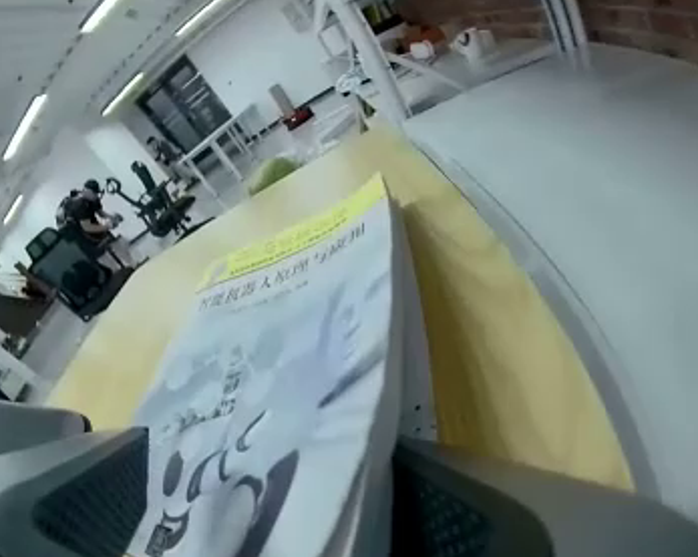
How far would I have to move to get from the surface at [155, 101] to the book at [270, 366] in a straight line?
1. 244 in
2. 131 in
1
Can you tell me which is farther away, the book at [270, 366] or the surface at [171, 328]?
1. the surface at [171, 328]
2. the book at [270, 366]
1
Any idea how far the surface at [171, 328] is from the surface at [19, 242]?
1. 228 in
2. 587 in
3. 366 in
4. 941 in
1
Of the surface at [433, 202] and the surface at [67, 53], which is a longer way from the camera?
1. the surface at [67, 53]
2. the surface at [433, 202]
1
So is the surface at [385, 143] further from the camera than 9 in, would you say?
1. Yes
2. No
1
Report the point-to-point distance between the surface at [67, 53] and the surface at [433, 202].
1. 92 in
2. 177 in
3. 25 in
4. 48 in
2
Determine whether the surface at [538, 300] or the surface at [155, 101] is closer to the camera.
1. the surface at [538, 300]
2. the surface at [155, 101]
1
